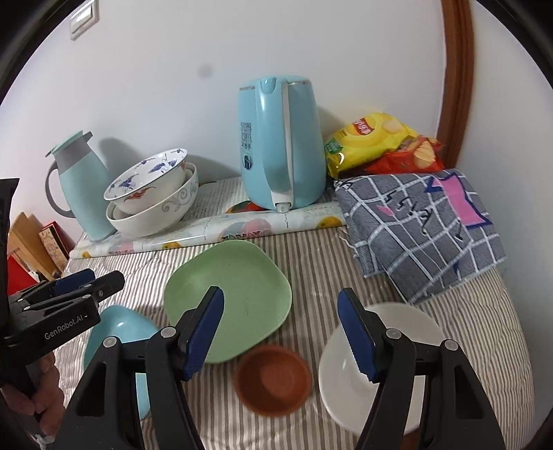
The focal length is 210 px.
Depth estimate for the point at (422, 214), please.
around 0.255 metres
Given 0.17 metres, is the point at (282, 166) nearer the camera than that? Reply YES or NO.
NO
Which of the point at (414, 257) and the point at (225, 104) is at the front, depth-wise?
the point at (414, 257)
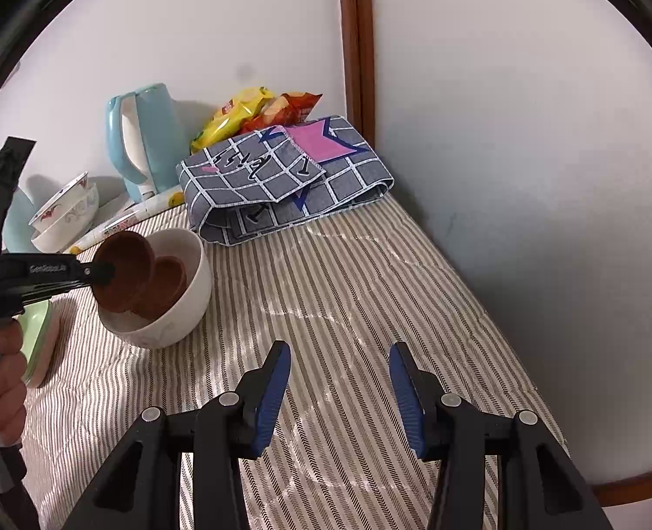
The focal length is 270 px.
Depth estimate for the point at (266, 243), please.
around 0.302 metres
Given 0.5 metres, is the point at (541, 196) nearer the camera than that? Reply YES or NO.
YES
Which of the point at (444, 163) and the point at (310, 237) is at the front, depth-wise?
the point at (310, 237)
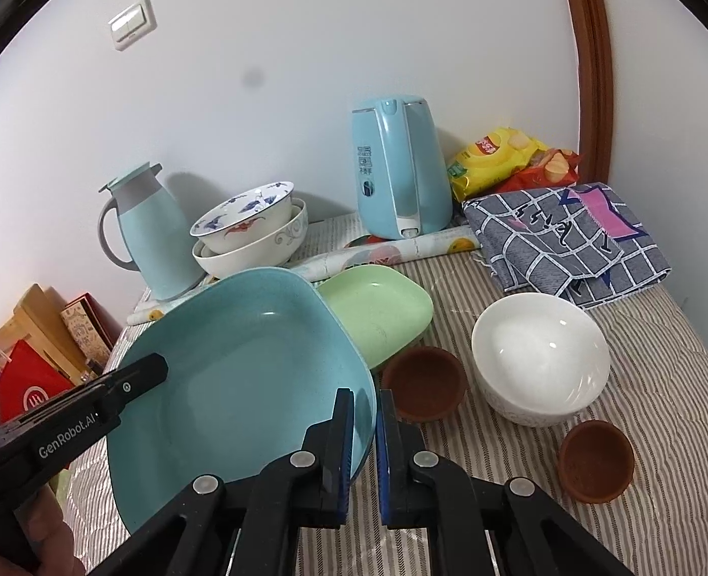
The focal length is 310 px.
Depth estimate for the point at (586, 235), please.
around 0.328 metres
Given 0.09 metres, is the point at (237, 323) nearer the camera than that? Reply YES or NO.
NO
Which of the point at (527, 89) and the point at (312, 340) is at the front, depth-wise?
the point at (312, 340)
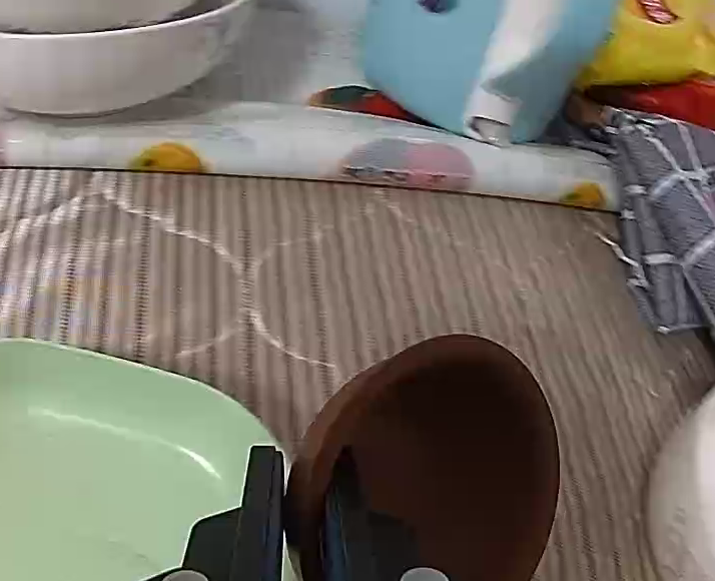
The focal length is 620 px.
Depth estimate for the point at (40, 155), please.
around 0.273 metres
Given 0.58 metres, is the point at (594, 8) nearer the camera than that? Reply YES or NO.
YES
Which of the point at (665, 465) and the point at (515, 513) is at the front, depth-wise?
the point at (515, 513)
